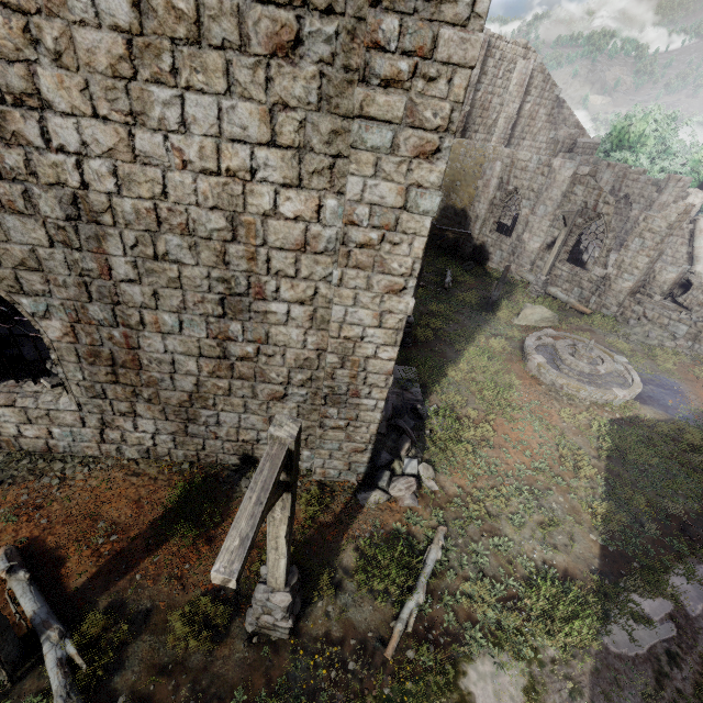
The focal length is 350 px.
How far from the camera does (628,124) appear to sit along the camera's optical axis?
37625 mm

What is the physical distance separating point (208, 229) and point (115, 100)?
1815 mm

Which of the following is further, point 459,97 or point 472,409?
point 472,409

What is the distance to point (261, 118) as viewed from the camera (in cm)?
463

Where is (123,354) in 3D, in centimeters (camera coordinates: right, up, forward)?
(-444, -5, 684)

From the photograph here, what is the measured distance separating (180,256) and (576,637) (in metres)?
9.39

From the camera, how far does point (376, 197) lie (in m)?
4.95

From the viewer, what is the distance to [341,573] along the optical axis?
6.84 meters

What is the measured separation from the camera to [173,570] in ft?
21.9

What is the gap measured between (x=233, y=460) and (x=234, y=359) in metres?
3.11

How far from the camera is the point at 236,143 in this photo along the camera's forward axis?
4.80 m

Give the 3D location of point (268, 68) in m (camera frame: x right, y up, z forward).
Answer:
(-1.02, 3.48, 4.33)

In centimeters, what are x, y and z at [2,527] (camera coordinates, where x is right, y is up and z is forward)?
(-691, -350, 697)

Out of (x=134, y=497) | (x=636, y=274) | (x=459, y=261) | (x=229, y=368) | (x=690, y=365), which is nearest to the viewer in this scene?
(x=229, y=368)

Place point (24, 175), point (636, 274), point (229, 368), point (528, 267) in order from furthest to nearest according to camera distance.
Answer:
point (528, 267) → point (636, 274) → point (229, 368) → point (24, 175)

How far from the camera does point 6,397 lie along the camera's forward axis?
24.8 ft

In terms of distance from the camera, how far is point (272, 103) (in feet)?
14.9

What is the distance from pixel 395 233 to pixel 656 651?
878 cm

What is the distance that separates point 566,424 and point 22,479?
47.5 feet

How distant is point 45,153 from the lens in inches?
192

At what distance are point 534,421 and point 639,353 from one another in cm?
844

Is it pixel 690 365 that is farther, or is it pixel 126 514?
pixel 690 365

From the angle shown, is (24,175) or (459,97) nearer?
(459,97)
